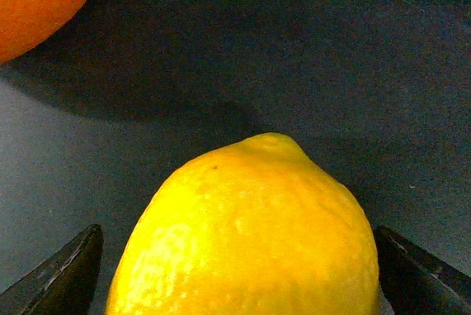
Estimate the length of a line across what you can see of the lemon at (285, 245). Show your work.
True span ≈ 5.8 cm
Edge pixels: (126, 245), (375, 245)
Apparent span = 375 - 126 = 249 px
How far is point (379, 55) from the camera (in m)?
0.121
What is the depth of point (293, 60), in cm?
12.2
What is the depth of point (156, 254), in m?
0.066
